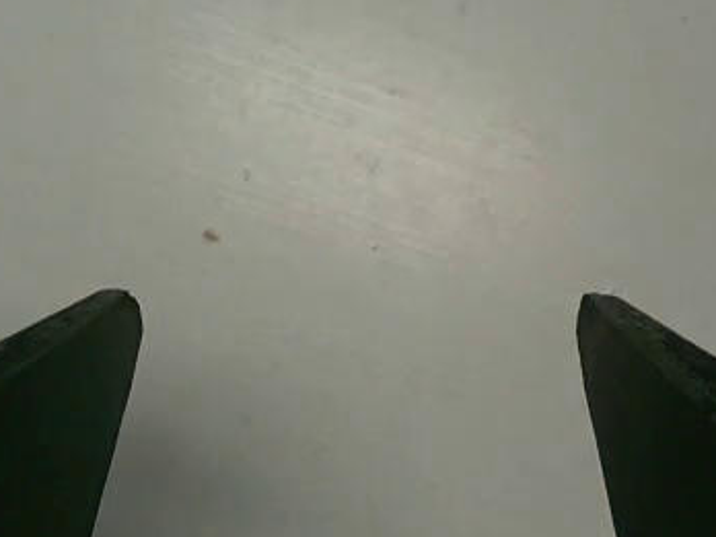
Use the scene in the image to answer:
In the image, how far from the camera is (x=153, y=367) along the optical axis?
0.347 metres

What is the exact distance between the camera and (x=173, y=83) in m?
0.347

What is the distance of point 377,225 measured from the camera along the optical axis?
36.2 cm

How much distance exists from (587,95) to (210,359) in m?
0.212

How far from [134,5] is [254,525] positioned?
0.229 metres

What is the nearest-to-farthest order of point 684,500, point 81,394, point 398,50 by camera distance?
point 684,500 → point 81,394 → point 398,50

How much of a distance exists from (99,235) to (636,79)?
0.850 ft

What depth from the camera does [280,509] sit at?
356 millimetres

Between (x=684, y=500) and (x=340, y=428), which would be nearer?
(x=684, y=500)

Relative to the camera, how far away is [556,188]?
0.376 meters

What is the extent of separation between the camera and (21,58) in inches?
13.24

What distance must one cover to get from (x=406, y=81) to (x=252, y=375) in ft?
0.485

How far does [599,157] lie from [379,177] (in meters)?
0.108

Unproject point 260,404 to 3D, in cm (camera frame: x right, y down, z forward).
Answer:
(-4.2, 5.8, 35.4)

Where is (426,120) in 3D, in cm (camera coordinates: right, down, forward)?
(3.2, -6.8, 36.5)

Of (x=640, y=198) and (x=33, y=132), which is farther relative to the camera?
(x=640, y=198)

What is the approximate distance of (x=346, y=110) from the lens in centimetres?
35.9

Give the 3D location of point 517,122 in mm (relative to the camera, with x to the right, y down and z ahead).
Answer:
(75, -68, 373)

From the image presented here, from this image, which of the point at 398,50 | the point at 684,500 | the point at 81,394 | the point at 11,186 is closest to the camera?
the point at 684,500

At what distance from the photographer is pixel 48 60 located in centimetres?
33.8

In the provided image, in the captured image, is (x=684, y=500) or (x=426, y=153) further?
(x=426, y=153)

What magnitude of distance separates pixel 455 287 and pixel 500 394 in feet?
0.176

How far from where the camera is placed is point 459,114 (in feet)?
1.208
